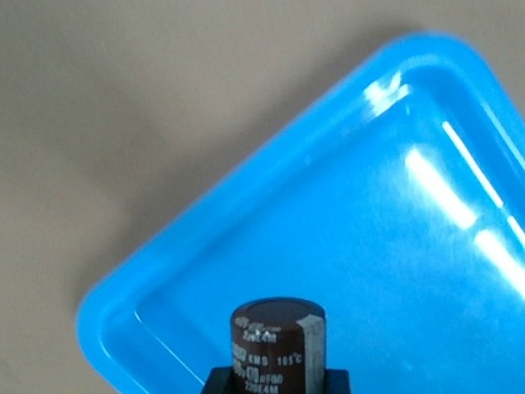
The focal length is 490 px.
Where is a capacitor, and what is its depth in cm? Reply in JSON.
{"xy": [278, 332], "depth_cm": 14.2}
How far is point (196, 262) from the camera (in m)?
0.282
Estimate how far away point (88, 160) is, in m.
0.266
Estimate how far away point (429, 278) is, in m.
0.290
